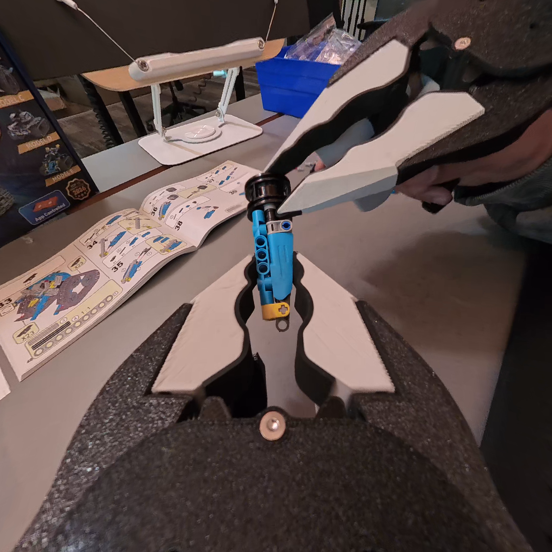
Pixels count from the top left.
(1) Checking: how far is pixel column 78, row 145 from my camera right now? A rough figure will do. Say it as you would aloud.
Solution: Two hundred twenty-one centimetres
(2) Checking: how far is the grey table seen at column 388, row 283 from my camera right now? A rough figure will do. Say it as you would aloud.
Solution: Twenty-three centimetres
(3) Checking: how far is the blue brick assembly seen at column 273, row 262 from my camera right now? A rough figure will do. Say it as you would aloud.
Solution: Thirteen centimetres
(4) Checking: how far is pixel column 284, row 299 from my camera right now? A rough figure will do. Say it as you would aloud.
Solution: Thirteen centimetres
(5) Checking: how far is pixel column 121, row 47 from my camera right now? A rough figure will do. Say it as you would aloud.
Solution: Twenty-eight centimetres
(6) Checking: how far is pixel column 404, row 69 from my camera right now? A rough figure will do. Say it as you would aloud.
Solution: Twelve centimetres
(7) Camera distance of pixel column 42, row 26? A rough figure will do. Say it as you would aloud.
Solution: Twenty-five centimetres
